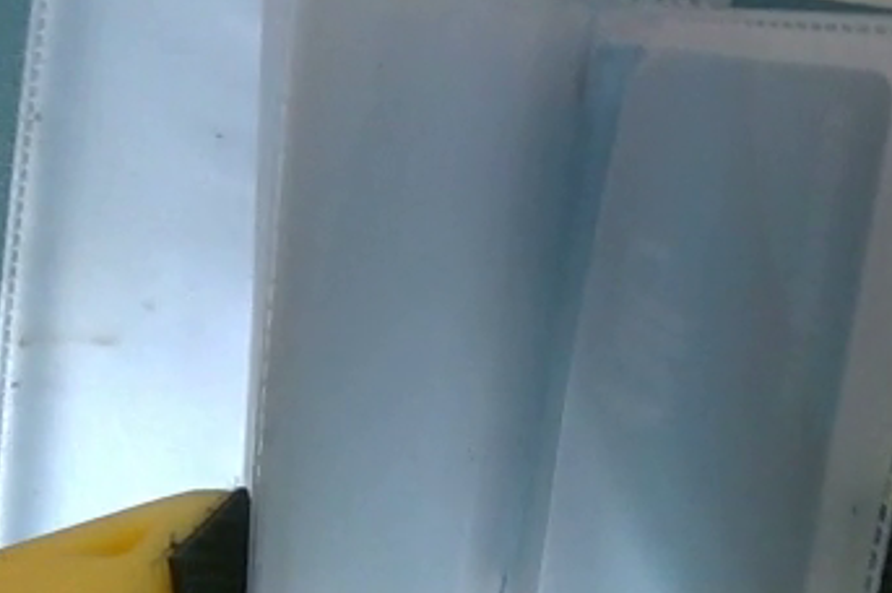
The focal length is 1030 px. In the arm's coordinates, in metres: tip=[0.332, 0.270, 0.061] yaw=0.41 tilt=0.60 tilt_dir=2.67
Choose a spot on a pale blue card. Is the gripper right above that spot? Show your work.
Pale blue card: pixel (724, 378)
Going straight down, the gripper lands at: (613, 494)
Offset right in the picture ≈ 0.013 m
Offset up in the picture ≈ 0.014 m
Picture right, in the arm's axes = (cos(yaw), sin(yaw)) = (cos(0.41), sin(0.41)) = (0.917, 0.399)
Picture up, in the arm's axes = (-sin(yaw), cos(yaw)) = (-0.399, 0.917)
Move = offset right · picture right + offset up · picture up = 0.013 · (0.917, 0.399) + 0.014 · (-0.399, 0.917) = (0.006, 0.018) m
New position = tip + move = (0.332, 0.270) + (0.006, 0.018) = (0.338, 0.288) m
Length of the move = √(0.006² + 0.018²) = 0.019 m
Lined up (within 0.02 m)? 0.019 < 0.02, so yes
